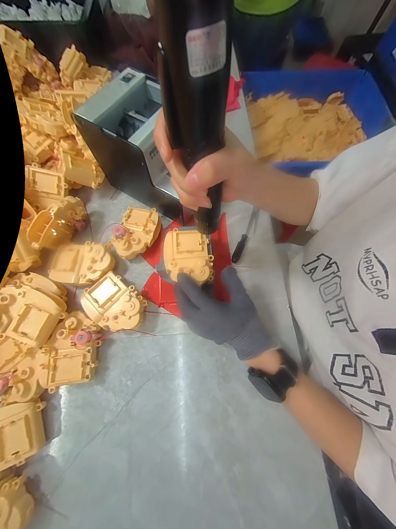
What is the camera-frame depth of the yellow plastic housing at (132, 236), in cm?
34.0
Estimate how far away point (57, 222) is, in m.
0.292
